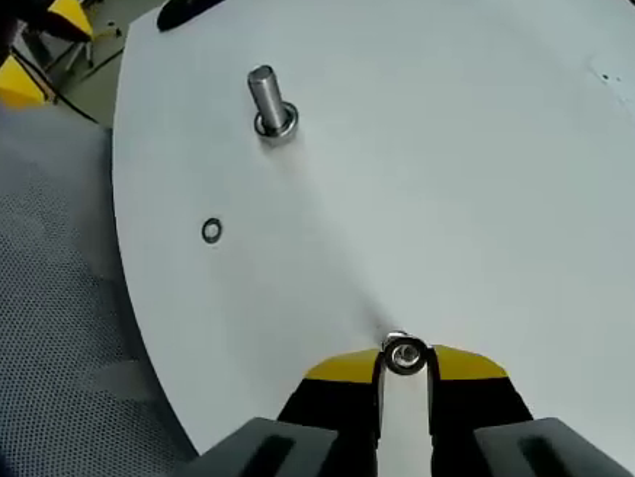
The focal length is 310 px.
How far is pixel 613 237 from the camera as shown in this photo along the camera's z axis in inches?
6.99

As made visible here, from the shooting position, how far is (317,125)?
0.243 metres

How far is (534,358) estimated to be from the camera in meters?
0.167

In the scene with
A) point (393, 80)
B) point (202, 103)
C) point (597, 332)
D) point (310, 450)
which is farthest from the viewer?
point (202, 103)

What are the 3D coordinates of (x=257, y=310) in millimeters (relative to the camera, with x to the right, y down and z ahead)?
(-43, 49, 207)

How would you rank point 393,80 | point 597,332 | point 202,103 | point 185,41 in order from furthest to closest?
point 185,41, point 202,103, point 393,80, point 597,332

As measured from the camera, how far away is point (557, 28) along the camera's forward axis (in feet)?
0.858

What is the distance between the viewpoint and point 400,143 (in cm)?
22.9

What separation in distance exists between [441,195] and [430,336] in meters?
0.103

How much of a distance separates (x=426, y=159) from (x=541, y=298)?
0.141 meters

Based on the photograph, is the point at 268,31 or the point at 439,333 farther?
the point at 268,31

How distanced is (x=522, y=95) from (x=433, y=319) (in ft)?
0.776

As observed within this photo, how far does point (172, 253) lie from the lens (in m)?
0.229

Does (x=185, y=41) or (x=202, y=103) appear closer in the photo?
(x=202, y=103)

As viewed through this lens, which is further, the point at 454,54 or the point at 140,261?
the point at 454,54

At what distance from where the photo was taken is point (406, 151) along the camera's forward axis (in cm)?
22.6

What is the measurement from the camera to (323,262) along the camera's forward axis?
21.0cm

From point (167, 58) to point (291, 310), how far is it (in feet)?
1.116

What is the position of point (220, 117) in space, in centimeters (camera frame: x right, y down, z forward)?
(-9.6, -10.8, 26.2)

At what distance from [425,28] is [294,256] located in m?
0.284

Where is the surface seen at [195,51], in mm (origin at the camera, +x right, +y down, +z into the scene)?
(-163, -216, 304)

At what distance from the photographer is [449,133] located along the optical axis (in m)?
0.226

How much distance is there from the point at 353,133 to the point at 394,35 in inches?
5.66
